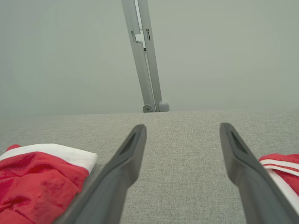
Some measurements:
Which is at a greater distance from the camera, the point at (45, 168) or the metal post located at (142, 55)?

the metal post located at (142, 55)

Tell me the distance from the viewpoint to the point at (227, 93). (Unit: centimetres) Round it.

approx. 64 centimetres

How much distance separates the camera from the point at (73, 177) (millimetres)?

approx. 226 millimetres

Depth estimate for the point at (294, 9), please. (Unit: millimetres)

approx. 469 millimetres

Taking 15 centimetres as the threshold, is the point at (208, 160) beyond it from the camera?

yes

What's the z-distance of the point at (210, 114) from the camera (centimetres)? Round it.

approx. 37 centimetres

